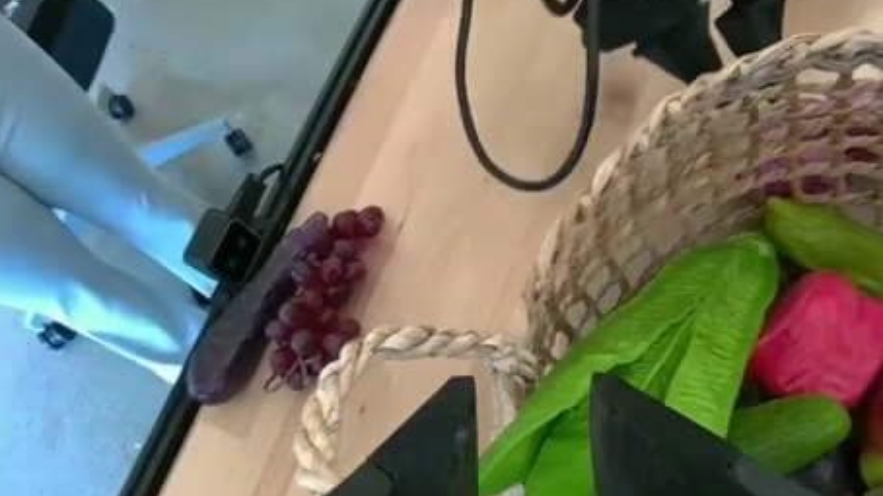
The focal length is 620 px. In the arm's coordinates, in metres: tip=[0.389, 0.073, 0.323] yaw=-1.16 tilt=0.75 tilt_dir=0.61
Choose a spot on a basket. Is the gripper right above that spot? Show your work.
Basket: pixel (734, 150)
Where the gripper would land: (567, 480)
Error right in the image ≈ 0.093 m
Error up in the image ≈ 0.171 m
Image right, in the arm's axes = (cos(yaw), sin(yaw)) = (cos(-1.16), sin(-1.16)) = (0.399, -0.917)
Image up, in the arm's axes = (-sin(yaw), cos(yaw)) = (0.917, 0.399)
Move = error right · image right + error up · image up = 0.093 · (0.399, -0.917) + 0.171 · (0.917, 0.399) = (0.194, -0.017) m
Goal = tip + move = (0.389, 0.073) + (0.194, -0.017) = (0.583, 0.056) m
Length of the move = √(0.194² + (-0.017)²) = 0.195 m
Lined up (within 0.02 m)? 0.195 ≥ 0.02, so no
